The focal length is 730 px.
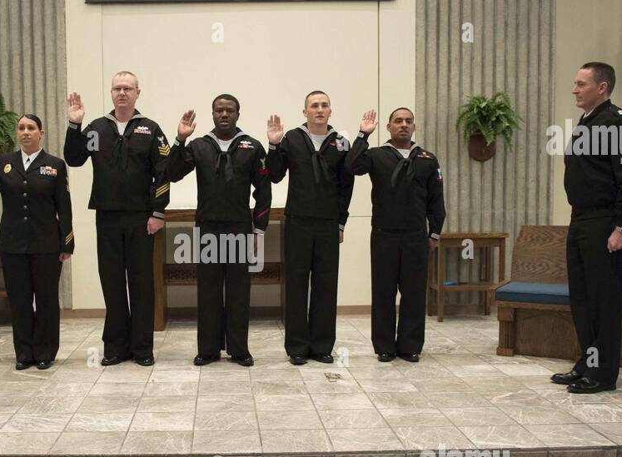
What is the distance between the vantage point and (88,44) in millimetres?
7078

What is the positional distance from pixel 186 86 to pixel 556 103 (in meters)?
3.63

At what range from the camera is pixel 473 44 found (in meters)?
7.57

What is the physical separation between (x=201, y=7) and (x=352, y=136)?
1924 millimetres

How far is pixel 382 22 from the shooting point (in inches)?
293

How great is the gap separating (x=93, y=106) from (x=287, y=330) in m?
3.41

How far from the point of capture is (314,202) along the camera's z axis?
4844 mm

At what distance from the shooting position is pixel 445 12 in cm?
753

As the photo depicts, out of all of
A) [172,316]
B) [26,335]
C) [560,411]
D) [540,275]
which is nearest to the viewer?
[560,411]

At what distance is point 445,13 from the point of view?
24.7 ft

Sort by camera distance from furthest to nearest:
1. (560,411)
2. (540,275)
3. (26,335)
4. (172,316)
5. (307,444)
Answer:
1. (172,316)
2. (540,275)
3. (26,335)
4. (560,411)
5. (307,444)

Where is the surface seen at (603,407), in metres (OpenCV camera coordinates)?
(1.50, 0.93, 3.94)

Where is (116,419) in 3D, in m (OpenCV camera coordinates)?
(-0.96, 0.95, 3.50)

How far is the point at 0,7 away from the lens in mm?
6977

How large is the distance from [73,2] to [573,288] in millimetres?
5252

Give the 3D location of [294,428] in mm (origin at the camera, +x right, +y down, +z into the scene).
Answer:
(-79, 952, 3445)

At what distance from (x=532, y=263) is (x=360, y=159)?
1805mm

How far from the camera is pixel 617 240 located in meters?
4.19

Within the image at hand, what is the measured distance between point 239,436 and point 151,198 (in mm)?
2025

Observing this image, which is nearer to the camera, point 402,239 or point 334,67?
point 402,239

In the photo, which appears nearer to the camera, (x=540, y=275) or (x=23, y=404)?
(x=23, y=404)

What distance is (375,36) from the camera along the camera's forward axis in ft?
24.4
